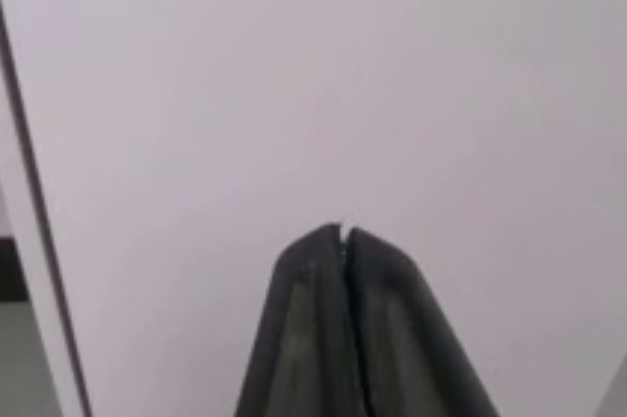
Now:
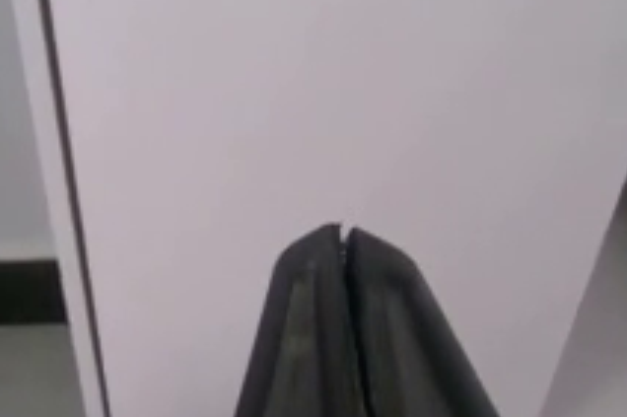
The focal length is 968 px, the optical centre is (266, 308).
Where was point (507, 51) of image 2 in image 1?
[573, 71]
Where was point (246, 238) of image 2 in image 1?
[251, 275]
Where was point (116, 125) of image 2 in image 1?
[93, 158]
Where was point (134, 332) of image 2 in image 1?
[123, 371]
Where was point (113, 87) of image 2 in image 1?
[87, 116]
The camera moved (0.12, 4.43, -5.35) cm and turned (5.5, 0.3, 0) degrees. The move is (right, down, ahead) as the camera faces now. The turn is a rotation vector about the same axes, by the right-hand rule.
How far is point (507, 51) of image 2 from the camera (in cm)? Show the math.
Match in image 1: (573, 71)
Lens distortion: small
With the camera's turn undone = (573, 71) rotated by (-5.5, -0.3, 0) degrees = (562, 168)
Disparity in y = 168 - 51 = 117 px
Pixels from centre = 168 - 308 = -140 px
Depth = (focal length * move down - pixels from centre * move ahead) / disparity = (968 * 4.43 - (-140) * (-5.35)) / 117 = (4288.24 - 749) / 117 = 3539.24 / 117 = 30.2 cm
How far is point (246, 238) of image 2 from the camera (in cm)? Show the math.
Match in image 1: (251, 275)
Lens distortion: small
With the camera's turn undone = (251, 275) rotated by (-5.5, -0.3, 0) degrees = (246, 368)
Disparity in y = 368 - 238 = 130 px
Pixels from centre = 368 - 308 = 60 px
Depth = (focal length * move down - pixels from centre * move ahead) / disparity = (968 * 4.43 - 60 * (-5.35)) / 130 = (4288.24 - (-321)) / 130 = 4609.24 / 130 = 35.5 cm
